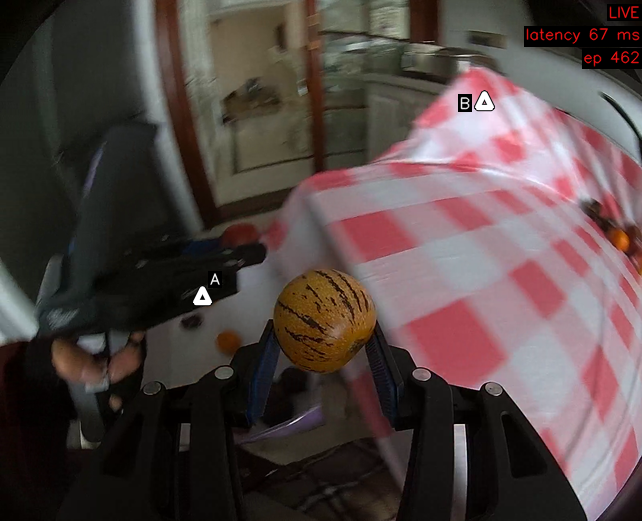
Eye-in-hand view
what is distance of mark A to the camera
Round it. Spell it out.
Five inches
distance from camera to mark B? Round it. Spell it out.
Ten inches
